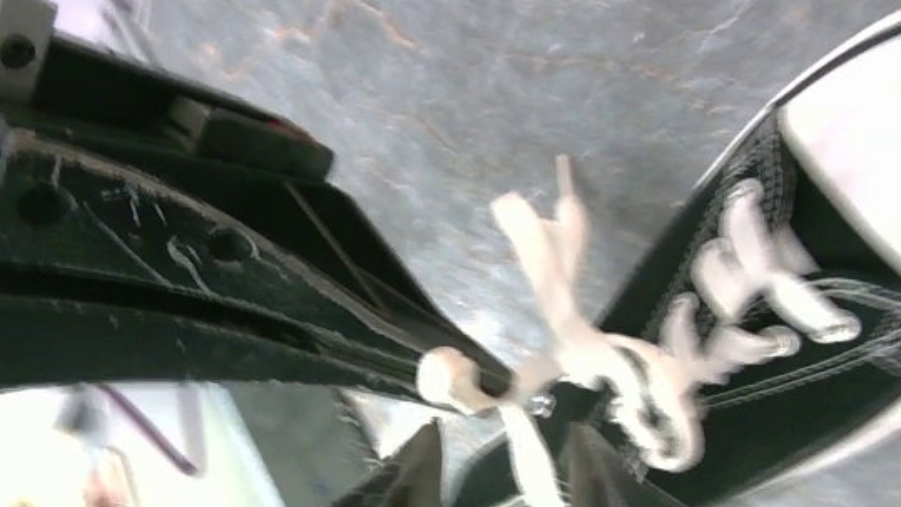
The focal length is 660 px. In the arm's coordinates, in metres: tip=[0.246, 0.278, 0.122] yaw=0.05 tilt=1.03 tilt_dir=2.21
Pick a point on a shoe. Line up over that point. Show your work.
Shoe: pixel (848, 273)
Going straight down, the gripper lands at: (622, 412)
Offset right in the picture: about 0.053 m
Offset up in the picture: about 0.037 m
Picture right, in the arm's axes = (cos(yaw), sin(yaw)) = (cos(0.05), sin(0.05)) = (0.999, 0.050)
Picture up, in the arm's axes = (-sin(yaw), cos(yaw)) = (-0.050, 0.999)
Move = offset right * picture right + offset up * picture up = 0.053 * (0.999, 0.050) + 0.037 * (-0.050, 0.999) = (0.051, 0.040) m
New position = tip + move = (0.246, 0.278) + (0.051, 0.040) = (0.297, 0.318) m
Distance to move = sqrt(0.051^2 + 0.040^2) = 0.065 m
Lined up already (within 0.02 m)? 0.065 >= 0.02, so no
